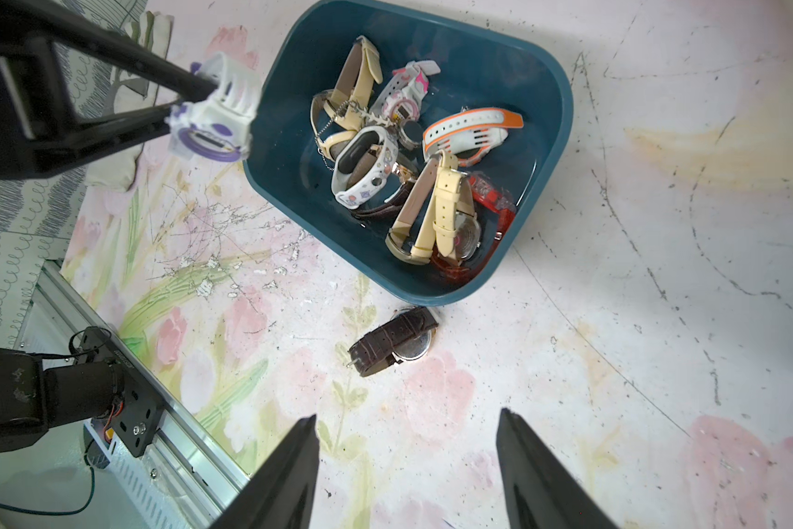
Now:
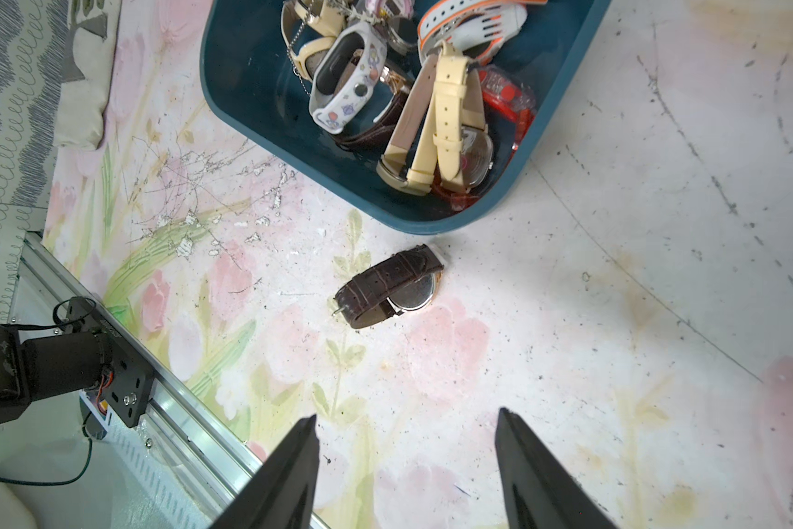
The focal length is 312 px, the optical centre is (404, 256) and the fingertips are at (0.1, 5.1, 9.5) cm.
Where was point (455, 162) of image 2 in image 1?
[450, 244]
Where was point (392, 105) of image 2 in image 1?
[400, 191]
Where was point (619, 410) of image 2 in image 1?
[580, 454]
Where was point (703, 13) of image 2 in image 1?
[639, 144]
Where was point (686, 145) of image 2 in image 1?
[628, 242]
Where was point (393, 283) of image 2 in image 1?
[397, 340]
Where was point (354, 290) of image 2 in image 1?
[365, 346]
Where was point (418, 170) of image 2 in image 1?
[420, 247]
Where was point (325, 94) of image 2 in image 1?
[345, 173]
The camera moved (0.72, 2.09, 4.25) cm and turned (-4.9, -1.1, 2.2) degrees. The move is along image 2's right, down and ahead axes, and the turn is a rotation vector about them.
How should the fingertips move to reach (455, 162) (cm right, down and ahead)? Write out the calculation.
Match in image 1: (450, 244)
Lens distortion: small, but non-square pixels can throw off triangulation
Estimated depth: about 17.4 cm
Right of the camera: about 2.8 cm
Down from the camera: about -4.9 cm
Offset = (right, down, depth) - fingertips = (2.8, -4.9, 17.4) - (0.1, 5.1, 9.5) = (2.7, -10.0, 7.9) cm
Between the fingers? no
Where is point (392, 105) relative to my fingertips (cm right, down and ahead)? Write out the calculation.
Match in image 1: (400, 191)
Lens distortion: small, but non-square pixels can throw off triangulation
Estimated depth: about 19.9 cm
Right of the camera: about -0.7 cm
Down from the camera: about -9.0 cm
Offset = (right, down, depth) - fingertips = (-0.7, -9.0, 19.9) - (0.1, 5.1, 9.5) = (-0.8, -14.1, 10.4) cm
Between the fingers? no
